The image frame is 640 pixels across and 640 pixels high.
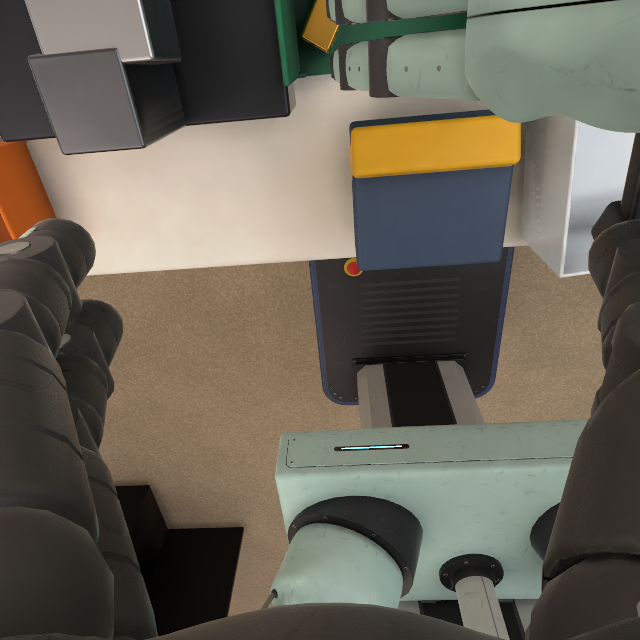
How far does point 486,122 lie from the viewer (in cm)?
37.0

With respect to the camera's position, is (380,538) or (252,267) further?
(252,267)

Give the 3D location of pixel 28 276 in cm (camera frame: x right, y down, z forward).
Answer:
(-7.0, -1.0, 10.8)

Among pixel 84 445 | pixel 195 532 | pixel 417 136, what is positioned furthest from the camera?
pixel 195 532

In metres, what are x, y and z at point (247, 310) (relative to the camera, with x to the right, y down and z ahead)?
(-0.235, -0.031, 1.459)

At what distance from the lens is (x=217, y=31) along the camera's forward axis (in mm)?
353

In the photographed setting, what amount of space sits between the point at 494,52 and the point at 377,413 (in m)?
0.973

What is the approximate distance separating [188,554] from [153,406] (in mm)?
737

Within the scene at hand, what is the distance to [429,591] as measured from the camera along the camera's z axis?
674mm

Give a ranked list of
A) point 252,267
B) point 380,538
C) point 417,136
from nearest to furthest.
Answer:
point 417,136
point 380,538
point 252,267

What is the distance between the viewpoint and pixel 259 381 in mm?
1611

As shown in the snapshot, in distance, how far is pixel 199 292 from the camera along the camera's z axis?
1.430 metres

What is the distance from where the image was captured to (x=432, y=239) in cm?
42.6

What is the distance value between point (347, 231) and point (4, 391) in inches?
19.41

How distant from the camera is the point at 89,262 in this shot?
5.75 inches

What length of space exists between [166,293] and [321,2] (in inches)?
46.46

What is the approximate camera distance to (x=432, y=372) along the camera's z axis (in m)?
1.162

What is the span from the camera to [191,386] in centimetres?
163.2

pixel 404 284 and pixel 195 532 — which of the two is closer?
pixel 404 284

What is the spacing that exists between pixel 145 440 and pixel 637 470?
192.6 cm

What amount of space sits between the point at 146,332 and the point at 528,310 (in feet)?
4.100

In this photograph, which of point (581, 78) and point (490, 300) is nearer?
point (581, 78)

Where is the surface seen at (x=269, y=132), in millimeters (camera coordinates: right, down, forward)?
(-54, -201, 484)
